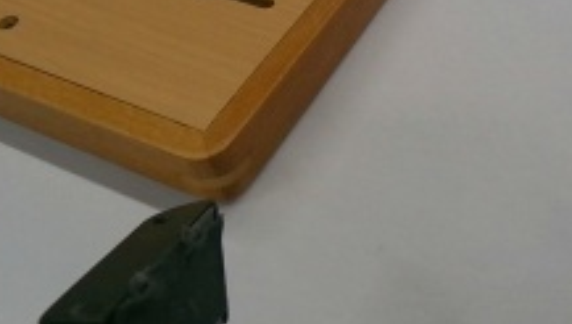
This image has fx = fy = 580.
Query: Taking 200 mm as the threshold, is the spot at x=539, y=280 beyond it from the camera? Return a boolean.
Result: False
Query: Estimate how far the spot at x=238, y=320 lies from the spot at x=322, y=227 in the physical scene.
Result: Around 32 mm.
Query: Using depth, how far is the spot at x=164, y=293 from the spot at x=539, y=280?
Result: Around 99 mm.
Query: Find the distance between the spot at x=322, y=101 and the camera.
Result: Around 182 mm.
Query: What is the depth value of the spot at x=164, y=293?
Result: Around 77 mm.
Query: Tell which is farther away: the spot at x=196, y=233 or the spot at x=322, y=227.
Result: The spot at x=322, y=227.
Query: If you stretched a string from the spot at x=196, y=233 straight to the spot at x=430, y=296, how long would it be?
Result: Around 74 mm.
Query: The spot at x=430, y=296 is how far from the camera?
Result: Around 138 mm.
